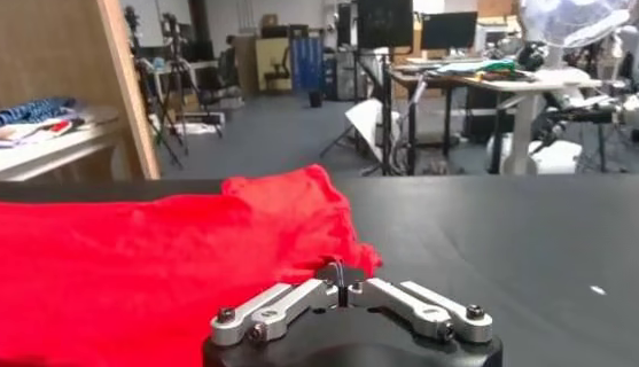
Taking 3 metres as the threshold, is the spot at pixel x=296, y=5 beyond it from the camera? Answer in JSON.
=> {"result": true}
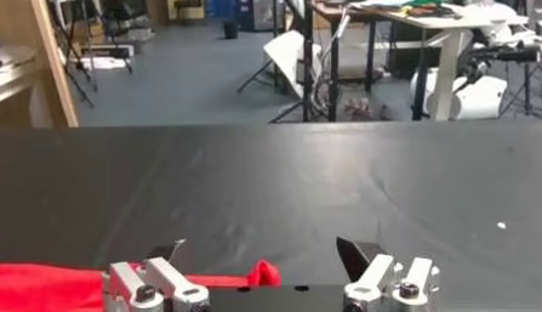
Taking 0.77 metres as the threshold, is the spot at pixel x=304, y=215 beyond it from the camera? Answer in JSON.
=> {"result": false}
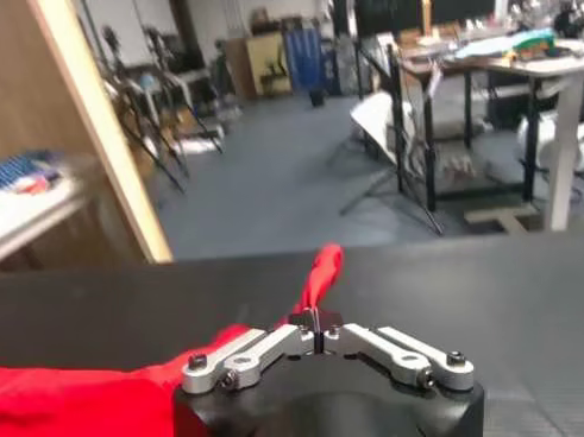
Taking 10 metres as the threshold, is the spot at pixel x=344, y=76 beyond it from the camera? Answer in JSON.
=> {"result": false}
